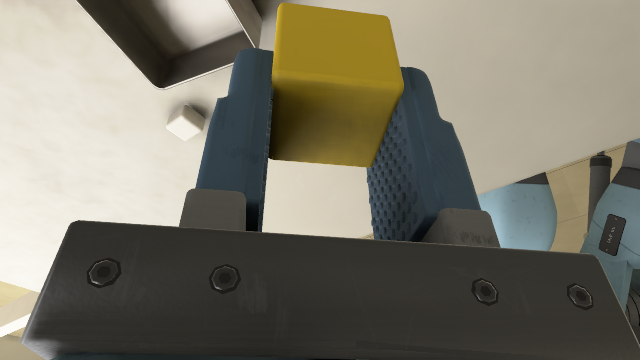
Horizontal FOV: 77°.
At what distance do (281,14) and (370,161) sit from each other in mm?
51

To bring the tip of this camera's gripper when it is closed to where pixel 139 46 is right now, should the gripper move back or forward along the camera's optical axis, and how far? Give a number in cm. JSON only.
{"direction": "forward", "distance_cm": 20.0}

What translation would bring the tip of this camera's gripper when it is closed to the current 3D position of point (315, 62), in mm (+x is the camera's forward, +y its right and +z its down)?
(-25, -3, -7)

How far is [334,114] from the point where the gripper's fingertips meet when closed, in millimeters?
19

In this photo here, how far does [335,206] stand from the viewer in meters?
0.564

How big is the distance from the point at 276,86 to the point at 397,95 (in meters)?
0.032

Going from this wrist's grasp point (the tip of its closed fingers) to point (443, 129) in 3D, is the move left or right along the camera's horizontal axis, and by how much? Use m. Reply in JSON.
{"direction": "right", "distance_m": 0.030}

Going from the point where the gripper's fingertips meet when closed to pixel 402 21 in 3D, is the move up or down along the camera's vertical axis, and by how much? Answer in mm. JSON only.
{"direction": "up", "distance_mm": 112}

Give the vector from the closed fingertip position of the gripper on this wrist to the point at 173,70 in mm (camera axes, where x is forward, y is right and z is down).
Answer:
(221, -130, -72)

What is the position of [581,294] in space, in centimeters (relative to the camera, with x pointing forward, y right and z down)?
(7.0, 4.6, 2.0)

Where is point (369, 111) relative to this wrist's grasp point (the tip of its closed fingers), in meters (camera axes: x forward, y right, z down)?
(-0.019, 0.012, 0.005)

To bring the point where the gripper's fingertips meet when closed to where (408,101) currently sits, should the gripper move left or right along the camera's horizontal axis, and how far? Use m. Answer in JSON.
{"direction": "right", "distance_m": 0.022}

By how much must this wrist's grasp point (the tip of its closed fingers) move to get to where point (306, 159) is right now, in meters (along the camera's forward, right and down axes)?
(-0.003, -0.006, 0.017)

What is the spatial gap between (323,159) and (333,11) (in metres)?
0.045

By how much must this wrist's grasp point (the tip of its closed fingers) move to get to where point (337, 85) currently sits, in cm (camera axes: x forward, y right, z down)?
(-2.6, 0.3, -0.1)

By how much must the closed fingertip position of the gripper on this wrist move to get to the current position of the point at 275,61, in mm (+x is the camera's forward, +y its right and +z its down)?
(-26, -13, -7)

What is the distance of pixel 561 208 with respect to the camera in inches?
77.85

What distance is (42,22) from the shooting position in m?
0.338

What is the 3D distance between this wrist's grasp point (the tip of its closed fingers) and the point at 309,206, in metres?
0.438

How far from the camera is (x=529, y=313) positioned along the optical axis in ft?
0.219
